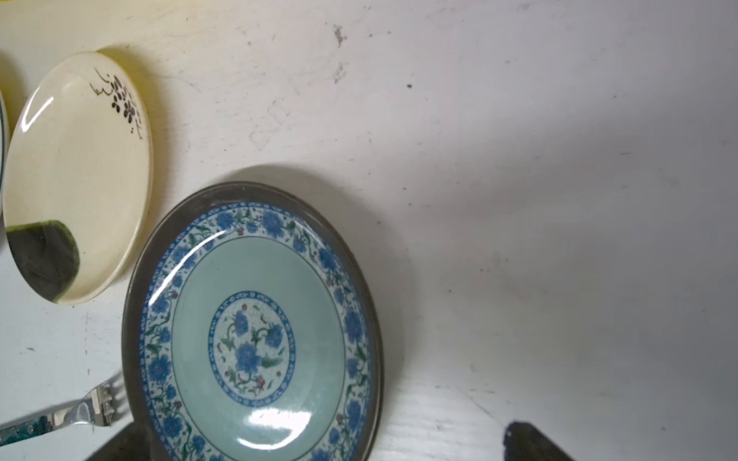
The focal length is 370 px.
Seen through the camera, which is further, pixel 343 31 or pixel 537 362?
pixel 343 31

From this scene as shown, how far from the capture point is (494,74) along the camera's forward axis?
15.4 centimetres

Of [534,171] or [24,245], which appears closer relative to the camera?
[534,171]

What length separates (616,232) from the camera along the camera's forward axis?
0.455 ft

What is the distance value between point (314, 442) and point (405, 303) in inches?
2.86

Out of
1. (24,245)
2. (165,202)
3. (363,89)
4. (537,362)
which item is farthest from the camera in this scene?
(24,245)

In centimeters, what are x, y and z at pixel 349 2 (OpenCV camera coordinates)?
(-1.0, -10.2, 17.6)

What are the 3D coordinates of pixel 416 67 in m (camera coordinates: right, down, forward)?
(0.020, -0.067, 0.164)

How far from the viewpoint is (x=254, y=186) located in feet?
0.540

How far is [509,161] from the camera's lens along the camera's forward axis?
150 millimetres

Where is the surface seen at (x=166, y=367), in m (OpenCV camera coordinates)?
(-0.114, 0.072, 0.192)

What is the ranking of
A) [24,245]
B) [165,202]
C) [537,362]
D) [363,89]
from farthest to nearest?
[24,245] → [165,202] → [363,89] → [537,362]

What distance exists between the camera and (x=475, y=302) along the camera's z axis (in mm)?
150

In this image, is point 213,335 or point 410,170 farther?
point 213,335

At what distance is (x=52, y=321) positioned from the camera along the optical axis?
23.7cm

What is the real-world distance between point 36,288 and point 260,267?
171 millimetres

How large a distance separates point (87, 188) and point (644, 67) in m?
0.299

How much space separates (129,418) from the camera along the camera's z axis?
0.207m

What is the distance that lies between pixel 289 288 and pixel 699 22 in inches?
6.95

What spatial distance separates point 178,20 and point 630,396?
0.910 ft

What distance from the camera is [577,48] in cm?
14.6

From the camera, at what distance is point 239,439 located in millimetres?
177

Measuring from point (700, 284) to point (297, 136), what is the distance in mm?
161
